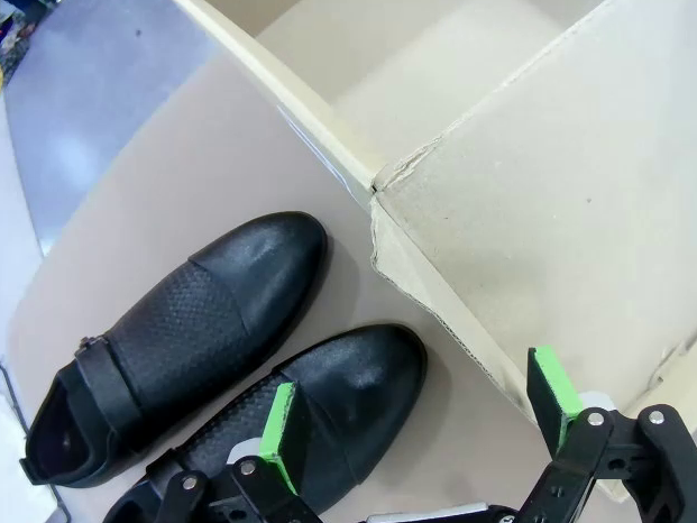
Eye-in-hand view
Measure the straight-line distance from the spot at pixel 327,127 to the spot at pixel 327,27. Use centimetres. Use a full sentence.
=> The distance of the spot at pixel 327,127 from the spot at pixel 327,27 is about 19 cm.
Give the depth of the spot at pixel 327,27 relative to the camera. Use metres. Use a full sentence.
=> The spot at pixel 327,27 is at a depth of 0.28 m.
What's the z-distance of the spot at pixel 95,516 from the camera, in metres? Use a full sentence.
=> The camera is separated from the spot at pixel 95,516 by 0.30 m.
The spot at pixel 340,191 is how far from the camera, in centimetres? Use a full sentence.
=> In this image, the depth of the spot at pixel 340,191 is roughly 26 cm.
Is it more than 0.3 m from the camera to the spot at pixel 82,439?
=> No.
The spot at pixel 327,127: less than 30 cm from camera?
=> Yes.
